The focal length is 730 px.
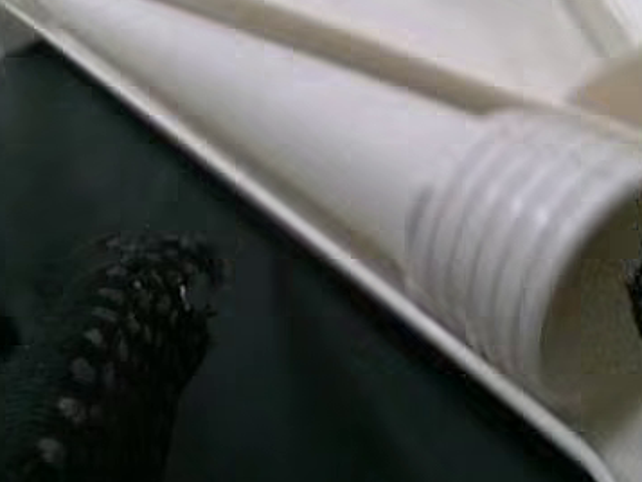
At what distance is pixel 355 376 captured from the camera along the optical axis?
171 millimetres

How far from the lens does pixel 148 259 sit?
0.088m

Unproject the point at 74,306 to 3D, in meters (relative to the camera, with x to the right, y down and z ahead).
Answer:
(-0.025, 0.007, 0.075)

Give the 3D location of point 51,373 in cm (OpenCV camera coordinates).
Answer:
(-2.4, 1.2, 6.5)

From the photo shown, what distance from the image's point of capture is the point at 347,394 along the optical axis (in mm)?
170

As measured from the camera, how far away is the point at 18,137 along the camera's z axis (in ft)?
1.274

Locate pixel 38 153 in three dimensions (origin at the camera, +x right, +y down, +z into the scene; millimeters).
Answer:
(-139, -43, 359)

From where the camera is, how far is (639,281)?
9.4 centimetres

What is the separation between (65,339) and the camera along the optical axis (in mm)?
70

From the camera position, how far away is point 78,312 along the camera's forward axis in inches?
2.90

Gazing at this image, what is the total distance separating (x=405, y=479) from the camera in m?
0.151

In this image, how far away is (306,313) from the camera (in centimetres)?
18.8
